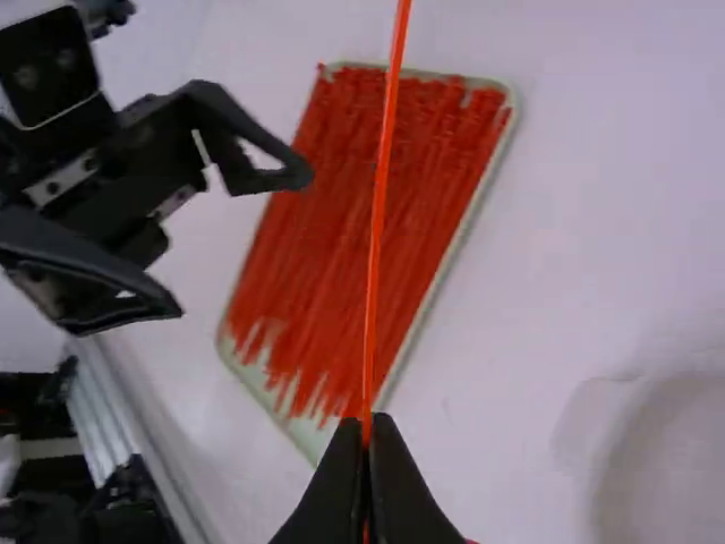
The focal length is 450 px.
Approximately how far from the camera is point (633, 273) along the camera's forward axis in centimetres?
28.1

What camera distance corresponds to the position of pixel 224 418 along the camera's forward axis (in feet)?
1.733

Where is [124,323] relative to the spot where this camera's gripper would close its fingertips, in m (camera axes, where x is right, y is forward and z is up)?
(-0.106, 0.099, 0.014)

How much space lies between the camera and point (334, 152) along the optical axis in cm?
47.0

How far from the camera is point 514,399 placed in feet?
1.037

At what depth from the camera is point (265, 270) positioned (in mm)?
518

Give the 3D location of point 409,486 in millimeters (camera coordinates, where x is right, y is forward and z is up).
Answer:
(7, 63, -30)

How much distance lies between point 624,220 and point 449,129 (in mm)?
159

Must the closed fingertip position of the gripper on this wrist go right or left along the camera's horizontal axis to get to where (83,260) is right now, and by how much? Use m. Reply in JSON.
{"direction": "left", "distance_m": 0.108}

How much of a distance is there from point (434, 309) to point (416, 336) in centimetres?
2.7

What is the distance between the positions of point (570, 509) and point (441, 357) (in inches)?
5.28

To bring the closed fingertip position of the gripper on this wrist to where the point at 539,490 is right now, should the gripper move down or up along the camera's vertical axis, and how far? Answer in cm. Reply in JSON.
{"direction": "down", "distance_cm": 10.7}

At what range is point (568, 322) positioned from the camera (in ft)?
0.991

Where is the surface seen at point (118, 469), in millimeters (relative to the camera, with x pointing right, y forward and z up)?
(-318, 570, -250)

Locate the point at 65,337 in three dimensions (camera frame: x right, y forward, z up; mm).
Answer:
(-554, 815, -111)

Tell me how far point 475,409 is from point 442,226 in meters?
0.147

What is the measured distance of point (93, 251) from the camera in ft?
0.559

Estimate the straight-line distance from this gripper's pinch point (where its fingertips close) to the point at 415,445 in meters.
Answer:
0.288

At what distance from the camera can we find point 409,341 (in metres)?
0.372

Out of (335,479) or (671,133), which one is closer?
(335,479)

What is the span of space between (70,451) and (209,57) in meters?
1.009

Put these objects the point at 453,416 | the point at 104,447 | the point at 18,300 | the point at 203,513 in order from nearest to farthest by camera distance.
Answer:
1. the point at 453,416
2. the point at 203,513
3. the point at 104,447
4. the point at 18,300

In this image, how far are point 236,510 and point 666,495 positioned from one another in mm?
415

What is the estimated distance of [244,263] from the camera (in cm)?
54.7

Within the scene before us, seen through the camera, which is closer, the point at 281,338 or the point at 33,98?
the point at 33,98

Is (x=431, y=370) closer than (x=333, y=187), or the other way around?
(x=431, y=370)

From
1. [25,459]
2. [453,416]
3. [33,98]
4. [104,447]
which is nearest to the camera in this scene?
[33,98]
